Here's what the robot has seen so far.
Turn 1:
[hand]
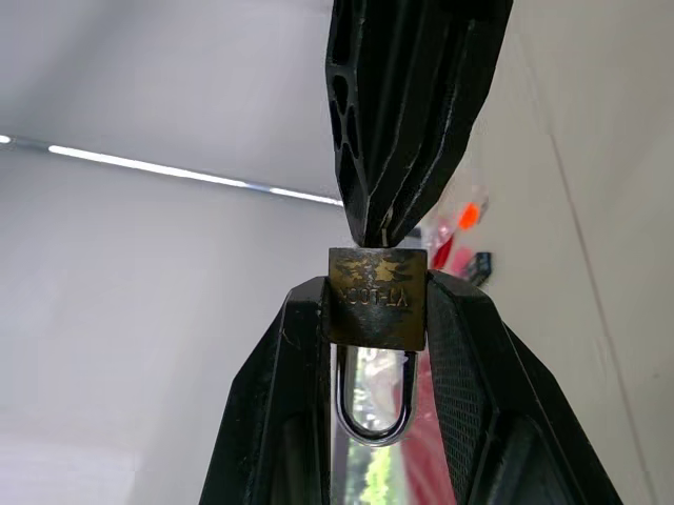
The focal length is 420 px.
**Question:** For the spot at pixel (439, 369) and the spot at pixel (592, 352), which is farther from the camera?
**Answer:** spot at pixel (592, 352)

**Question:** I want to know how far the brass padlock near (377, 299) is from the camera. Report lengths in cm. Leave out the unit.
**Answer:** 9.7

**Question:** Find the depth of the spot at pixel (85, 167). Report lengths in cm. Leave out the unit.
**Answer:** 107.8

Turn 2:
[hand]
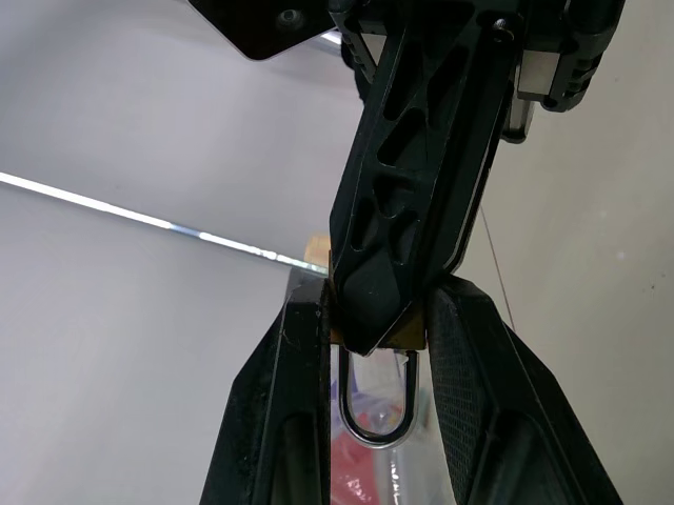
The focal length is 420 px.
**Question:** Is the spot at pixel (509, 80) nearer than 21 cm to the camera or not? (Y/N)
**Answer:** Y

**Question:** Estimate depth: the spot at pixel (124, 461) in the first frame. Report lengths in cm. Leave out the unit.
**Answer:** 75.0

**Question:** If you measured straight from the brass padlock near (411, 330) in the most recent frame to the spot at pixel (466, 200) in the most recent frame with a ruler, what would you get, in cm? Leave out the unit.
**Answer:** 3.0

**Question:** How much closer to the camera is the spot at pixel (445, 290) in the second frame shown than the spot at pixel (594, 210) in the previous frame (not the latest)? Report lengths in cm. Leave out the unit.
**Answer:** 21.5

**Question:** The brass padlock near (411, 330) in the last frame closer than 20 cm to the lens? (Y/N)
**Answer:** Y

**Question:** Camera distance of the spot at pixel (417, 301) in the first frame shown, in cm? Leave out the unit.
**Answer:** 9.5

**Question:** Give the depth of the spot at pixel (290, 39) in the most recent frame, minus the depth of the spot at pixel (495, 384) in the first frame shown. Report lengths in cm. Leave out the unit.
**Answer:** 7.1

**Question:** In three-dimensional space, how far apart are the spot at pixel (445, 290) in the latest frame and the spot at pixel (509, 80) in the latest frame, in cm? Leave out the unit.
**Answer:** 5.0

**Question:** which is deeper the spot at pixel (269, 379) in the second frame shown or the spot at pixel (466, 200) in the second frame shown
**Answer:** spot at pixel (466, 200) in the second frame shown

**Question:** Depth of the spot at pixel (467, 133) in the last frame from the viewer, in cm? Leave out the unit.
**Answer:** 9.1

